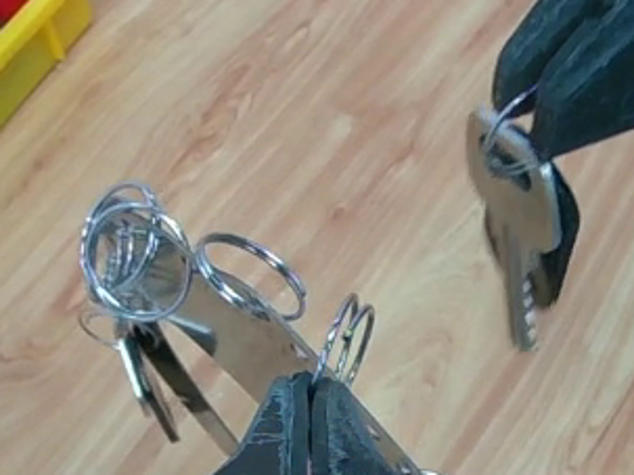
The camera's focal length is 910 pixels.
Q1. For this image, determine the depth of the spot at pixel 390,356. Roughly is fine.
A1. 0.49 m.

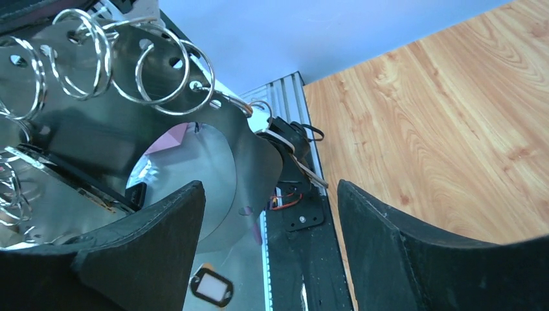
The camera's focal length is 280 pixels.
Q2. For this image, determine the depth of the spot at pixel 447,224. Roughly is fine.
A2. 0.39 m.

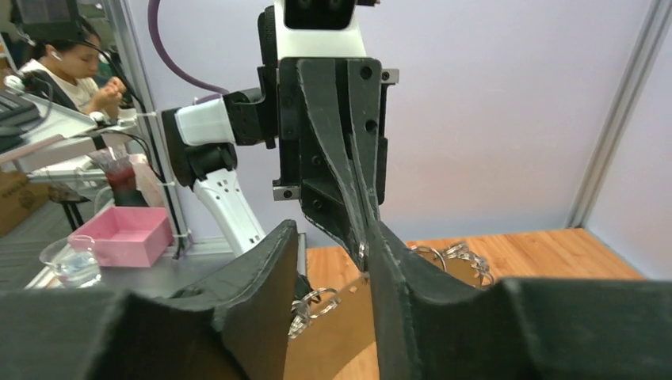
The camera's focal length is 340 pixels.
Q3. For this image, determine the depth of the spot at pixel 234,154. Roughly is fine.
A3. 0.57 m.

